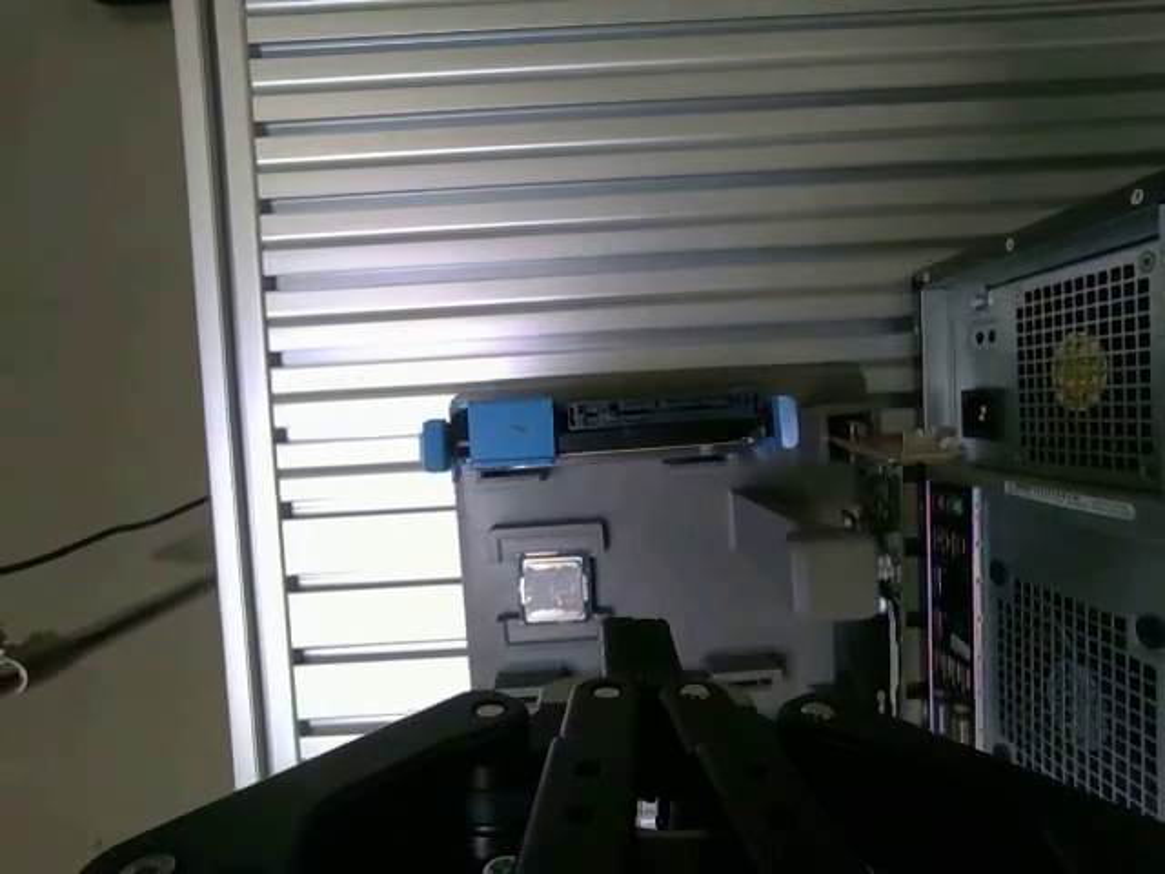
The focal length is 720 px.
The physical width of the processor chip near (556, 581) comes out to 0.035 m.
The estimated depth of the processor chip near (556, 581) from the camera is 0.363 m.
